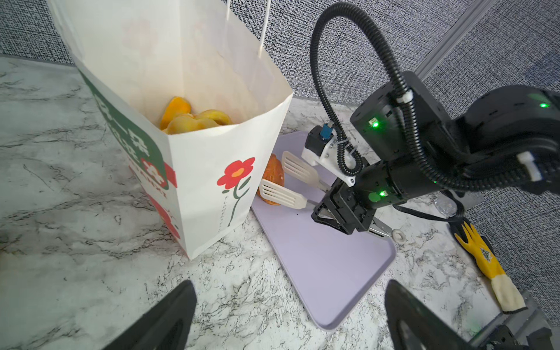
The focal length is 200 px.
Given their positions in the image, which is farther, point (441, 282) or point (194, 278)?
point (441, 282)

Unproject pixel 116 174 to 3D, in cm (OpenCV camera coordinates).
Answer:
(-29.6, -0.7, 33.5)

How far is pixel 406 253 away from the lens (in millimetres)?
480

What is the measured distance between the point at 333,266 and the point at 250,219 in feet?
0.608

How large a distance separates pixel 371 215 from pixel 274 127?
193 mm

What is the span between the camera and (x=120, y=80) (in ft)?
0.816

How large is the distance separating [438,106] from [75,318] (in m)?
0.467

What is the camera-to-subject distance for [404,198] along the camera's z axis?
0.237 m

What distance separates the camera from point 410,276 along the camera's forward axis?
0.448m

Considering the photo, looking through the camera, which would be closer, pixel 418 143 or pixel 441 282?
pixel 418 143

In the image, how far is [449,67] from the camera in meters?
0.704

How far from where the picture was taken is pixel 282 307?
32.3 cm

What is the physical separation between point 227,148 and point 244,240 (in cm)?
24.7

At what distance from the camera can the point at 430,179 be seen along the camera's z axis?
0.189 m

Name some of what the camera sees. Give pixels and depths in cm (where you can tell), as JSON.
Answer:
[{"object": "reddish-brown croissant", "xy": [274, 177]}, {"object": "white paper bag", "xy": [194, 169], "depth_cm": 14.0}]

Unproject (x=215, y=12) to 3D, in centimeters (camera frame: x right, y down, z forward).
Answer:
(-8.0, -17.1, 21.4)

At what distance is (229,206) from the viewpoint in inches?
9.53
